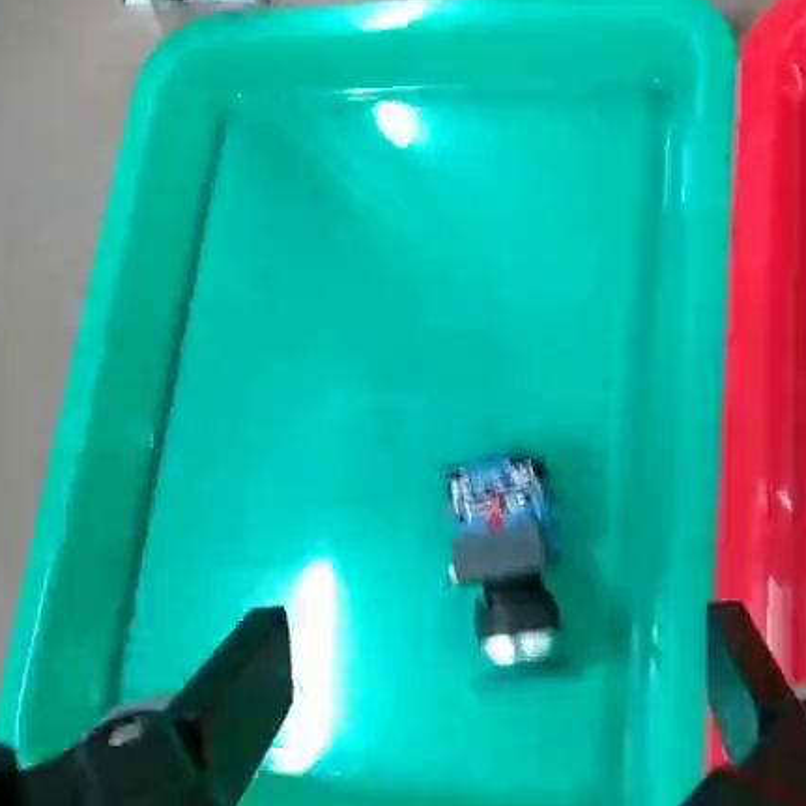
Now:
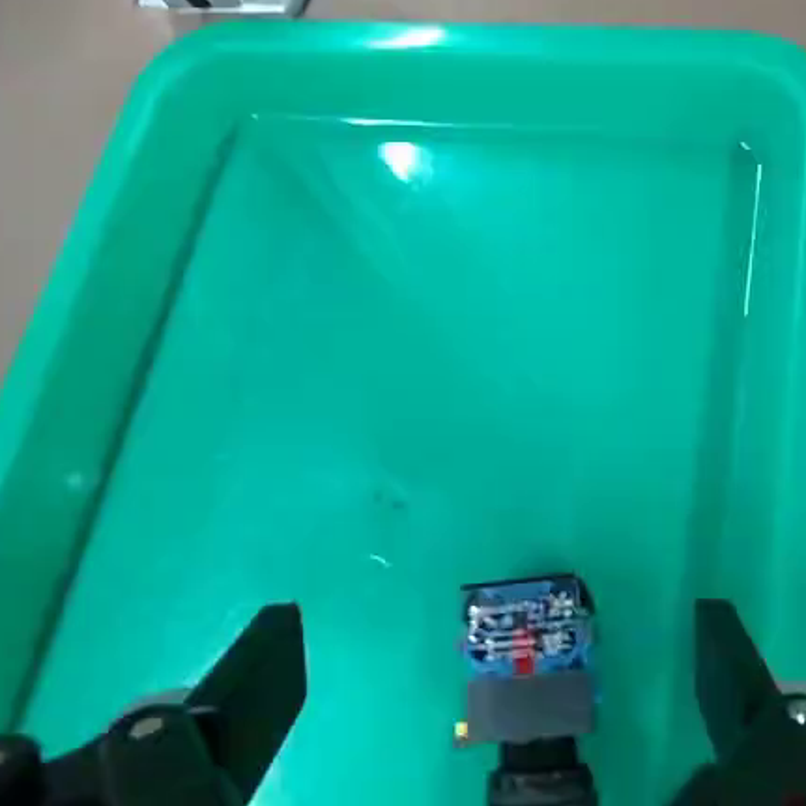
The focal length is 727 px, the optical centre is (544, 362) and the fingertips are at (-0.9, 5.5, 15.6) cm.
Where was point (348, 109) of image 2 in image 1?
[318, 82]
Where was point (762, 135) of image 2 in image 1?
[669, 71]
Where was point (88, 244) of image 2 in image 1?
[121, 228]
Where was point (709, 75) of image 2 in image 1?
[618, 26]
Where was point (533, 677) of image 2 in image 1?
[502, 532]
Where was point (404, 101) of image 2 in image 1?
[366, 71]
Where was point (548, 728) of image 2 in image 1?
[516, 567]
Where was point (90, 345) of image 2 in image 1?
[135, 319]
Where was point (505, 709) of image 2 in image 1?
[482, 558]
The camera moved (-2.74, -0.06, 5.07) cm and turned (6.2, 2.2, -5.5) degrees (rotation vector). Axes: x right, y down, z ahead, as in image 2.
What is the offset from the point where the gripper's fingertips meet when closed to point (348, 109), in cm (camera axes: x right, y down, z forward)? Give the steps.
Match in image 1: (318, 82)
Lens distortion: small
Corrected for the turn = (318, 82) rotated by (-6.2, -2.2, 5.5) degrees = (320, 145)
Disparity in y = 145 - 109 = 36 px
Pixels from centre = 145 - 362 = -217 px
Depth = (focal length × move down - pixels from centre × move ahead) / disparity = (727 × (-0.06) - (-217) × 5.07) / 36 = (-43.62 - (-1100.19)) / 36 = 1056.57 / 36 = 29.3 cm
Right of the camera = (x - centre x) × depth / focal length = (348 - 544) × 29.3 / 727 = -7.9 cm
Down from the camera = (y - centre y) × depth / focal length = (109 - 362) × 29.3 / 727 = -10.2 cm
From the fingertips = (right, down, depth) - fingertips = (-7.9, -10.2, 29.3) - (-0.9, 5.5, 15.6) = (-7.0, -15.7, 13.7) cm
If I closed now, would that point be between the fingertips? no
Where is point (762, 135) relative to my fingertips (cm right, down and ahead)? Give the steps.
Match in image 1: (669, 71)
Lens distortion: small
Corrected for the turn = (669, 71) rotated by (-6.2, -2.2, 5.5) degrees = (659, 171)
Disparity in x = 659 - 762 = -103 px
Pixels from centre = 659 - 544 = 115 px
Depth = (focal length × move right - pixels from centre × move ahead) / disparity = (727 × (-2.74) - 115 × 5.07) / (-103) = (-1991.98 - 583.05) / (-103) = -2575.03 / (-103) = 25.0 cm
Right of the camera = (x - centre x) × depth / focal length = (762 - 544) × 25.0 / 727 = 7.5 cm
Down from the camera = (y - centre y) × depth / focal length = (135 - 362) × 25.0 / 727 = -7.8 cm
From the fingertips = (right, down, depth) - fingertips = (7.5, -7.8, 25.0) - (-0.9, 5.5, 15.6) = (8.4, -13.3, 9.4) cm
If I closed now, would that point be between the fingertips? no
